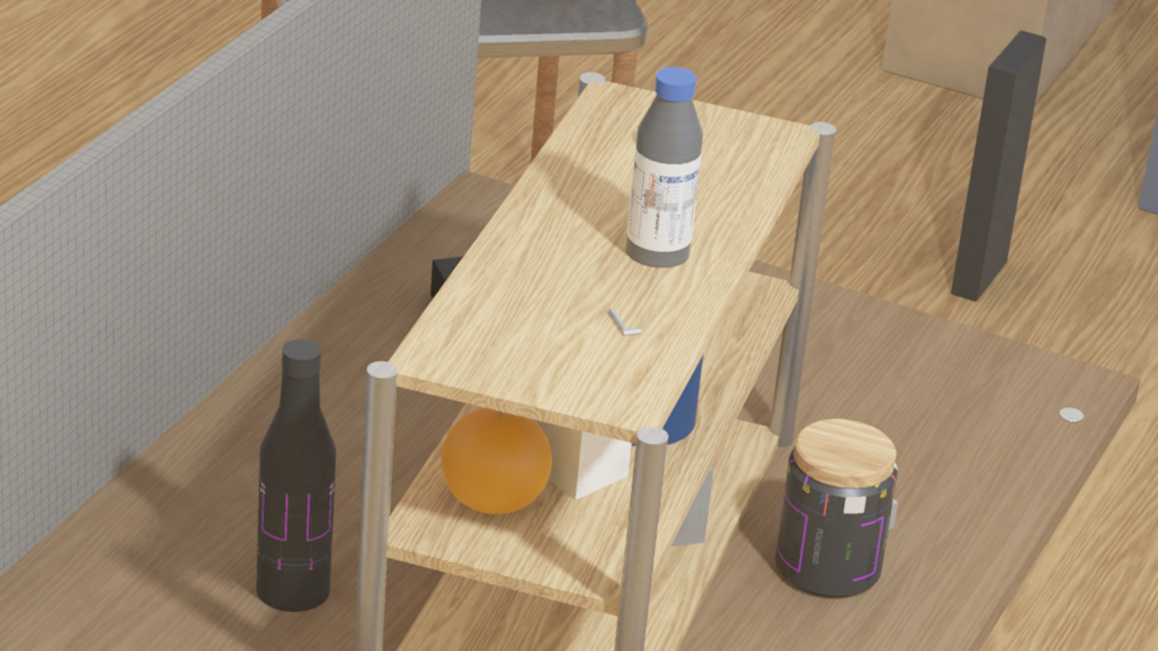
What depth does the camera see the bottle near (666, 174) at?
=> around 2.31 meters
the depth at the jar near (836, 508)?
=> around 2.48 meters
From the viewpoint of this shot, is the spot at (631, 551) under 1 meter away?
=> no
depth from camera for the spot at (78, 218)
=> around 2.42 meters
what depth is the spot at (953, 205) at
=> around 4.37 meters
how far away is the coin near (1071, 415) from the jar near (836, 508)
=> around 0.40 meters
Let me know the depth of the coin near (1071, 415).
=> around 2.80 meters
Camera distance of the spot at (483, 212)?
=> around 3.04 meters
